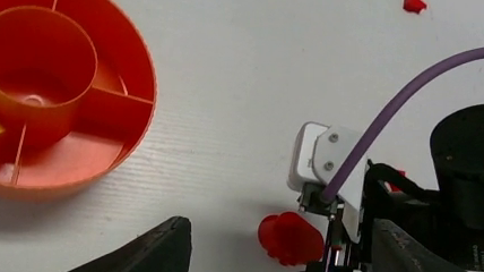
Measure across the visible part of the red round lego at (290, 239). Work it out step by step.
True size ≈ 5.2 cm
Edges: (286, 212), (294, 264)
Size in the image = √((294 − 286)² + (264 − 212)²) = 53 px
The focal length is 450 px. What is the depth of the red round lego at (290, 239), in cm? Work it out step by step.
Depth = focal length × true size ÷ size in the image = 450 × 5.2 ÷ 53 = 44.2 cm
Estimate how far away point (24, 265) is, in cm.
33.4
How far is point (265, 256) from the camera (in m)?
0.448
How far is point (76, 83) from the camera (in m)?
0.313
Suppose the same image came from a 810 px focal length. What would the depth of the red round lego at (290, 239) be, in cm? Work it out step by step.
Depth = focal length × true size ÷ size in the image = 810 × 5.2 ÷ 53 = 79.5 cm
